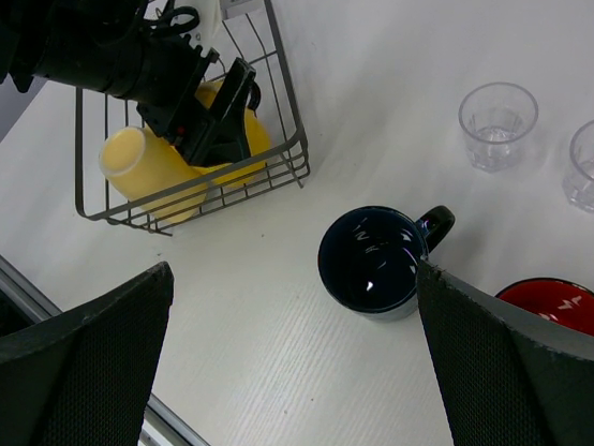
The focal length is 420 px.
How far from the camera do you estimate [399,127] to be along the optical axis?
0.465m

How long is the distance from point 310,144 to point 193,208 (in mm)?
155

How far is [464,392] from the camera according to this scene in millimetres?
108

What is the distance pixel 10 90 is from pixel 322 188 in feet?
2.085

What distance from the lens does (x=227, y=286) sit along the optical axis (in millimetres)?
466

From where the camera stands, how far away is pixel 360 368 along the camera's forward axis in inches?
15.37

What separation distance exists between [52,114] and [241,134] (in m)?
0.473

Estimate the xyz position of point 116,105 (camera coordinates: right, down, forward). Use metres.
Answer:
(-0.277, -0.180, 0.635)

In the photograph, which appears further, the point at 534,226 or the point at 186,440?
the point at 186,440

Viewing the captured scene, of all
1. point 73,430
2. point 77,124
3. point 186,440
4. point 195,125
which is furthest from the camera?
point 77,124

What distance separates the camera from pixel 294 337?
1.384 feet

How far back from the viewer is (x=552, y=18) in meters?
0.448

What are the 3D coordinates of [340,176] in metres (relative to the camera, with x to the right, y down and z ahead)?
(0.048, -0.052, 0.468)

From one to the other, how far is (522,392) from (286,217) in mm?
398

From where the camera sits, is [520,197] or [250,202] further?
[250,202]

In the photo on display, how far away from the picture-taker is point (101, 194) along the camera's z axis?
1.906 ft

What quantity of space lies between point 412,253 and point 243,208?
0.675ft

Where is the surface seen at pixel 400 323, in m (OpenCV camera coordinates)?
(0.097, 0.094, 0.393)

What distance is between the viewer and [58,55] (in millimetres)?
268

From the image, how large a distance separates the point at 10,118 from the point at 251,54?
50.0 cm

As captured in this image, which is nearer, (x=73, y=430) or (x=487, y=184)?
(x=73, y=430)

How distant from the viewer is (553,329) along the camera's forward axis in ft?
0.290

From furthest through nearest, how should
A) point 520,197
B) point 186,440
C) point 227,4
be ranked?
point 186,440, point 520,197, point 227,4
